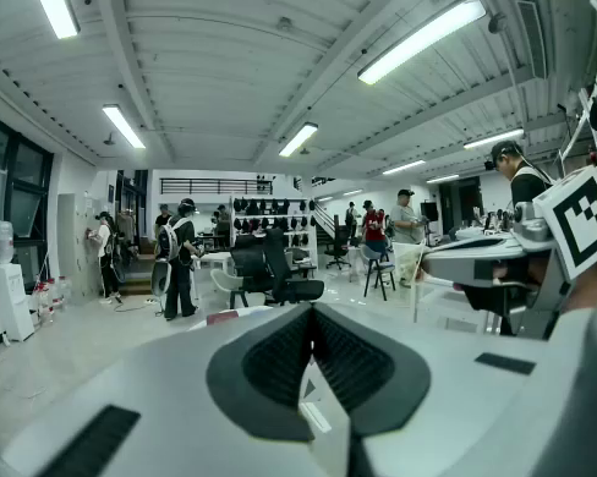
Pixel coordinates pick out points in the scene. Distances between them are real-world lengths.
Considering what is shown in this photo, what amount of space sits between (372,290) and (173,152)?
15.424ft

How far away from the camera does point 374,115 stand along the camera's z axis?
2368 mm

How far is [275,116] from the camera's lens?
2.42m

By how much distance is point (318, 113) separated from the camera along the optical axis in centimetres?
235.1

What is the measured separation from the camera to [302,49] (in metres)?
1.20

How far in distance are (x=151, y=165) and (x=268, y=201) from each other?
2823 mm

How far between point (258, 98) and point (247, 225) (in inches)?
96.46

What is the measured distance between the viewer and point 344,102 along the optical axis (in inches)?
81.55

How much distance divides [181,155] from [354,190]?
166.79 inches

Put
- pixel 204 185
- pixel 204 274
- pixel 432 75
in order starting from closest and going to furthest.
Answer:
pixel 432 75
pixel 204 274
pixel 204 185

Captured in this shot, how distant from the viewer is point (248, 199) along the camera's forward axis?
12.467 ft

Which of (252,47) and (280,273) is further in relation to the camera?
(280,273)

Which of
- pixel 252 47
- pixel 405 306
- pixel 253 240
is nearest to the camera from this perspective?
pixel 252 47

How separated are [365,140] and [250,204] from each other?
2764 mm

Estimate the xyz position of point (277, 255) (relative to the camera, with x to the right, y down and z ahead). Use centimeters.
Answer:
(-25.8, 20.2, 223.6)

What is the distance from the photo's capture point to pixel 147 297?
2748mm

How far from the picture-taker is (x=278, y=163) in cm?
427.9

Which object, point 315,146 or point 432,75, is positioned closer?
point 432,75

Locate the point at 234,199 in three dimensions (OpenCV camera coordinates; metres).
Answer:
(-1.327, -0.770, 3.638)

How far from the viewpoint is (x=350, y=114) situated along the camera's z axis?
2372mm

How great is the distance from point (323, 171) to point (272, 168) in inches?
50.54

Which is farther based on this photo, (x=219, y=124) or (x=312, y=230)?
(x=312, y=230)

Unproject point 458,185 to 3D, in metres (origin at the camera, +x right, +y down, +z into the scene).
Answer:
(4.475, -1.357, 4.008)
